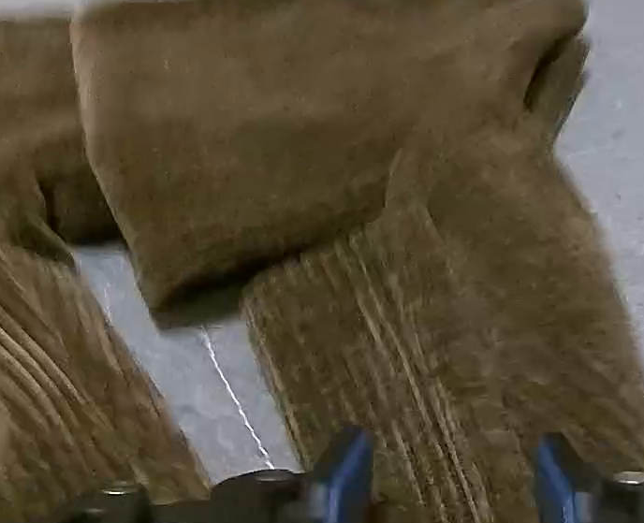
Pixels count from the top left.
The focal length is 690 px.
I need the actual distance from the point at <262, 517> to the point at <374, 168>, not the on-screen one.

The straight-line distance between the point at <262, 517> and the point at <374, 168> is 20.4 cm.

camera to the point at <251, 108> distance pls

The z-distance from the camera to the point at <251, 108> is 30.4 cm.

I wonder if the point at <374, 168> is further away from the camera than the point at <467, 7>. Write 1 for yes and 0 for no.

0

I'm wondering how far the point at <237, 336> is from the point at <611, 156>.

As the crow flies, the point at <611, 156> to the point at <237, 336> is 21.1 cm.

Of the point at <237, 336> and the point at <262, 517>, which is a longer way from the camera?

Seen from the camera, of the point at <237, 336> and the point at <262, 517> the further one is the point at <237, 336>.

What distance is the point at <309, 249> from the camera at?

In camera coordinates, the point at <309, 249> has a depth of 26.3 cm.

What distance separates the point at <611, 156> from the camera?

In this image, the depth of the point at <611, 156> is roughly 33.7 cm.

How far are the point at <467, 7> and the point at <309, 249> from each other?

From the point at <467, 7> to the point at <309, 249> it is 22.0 cm.

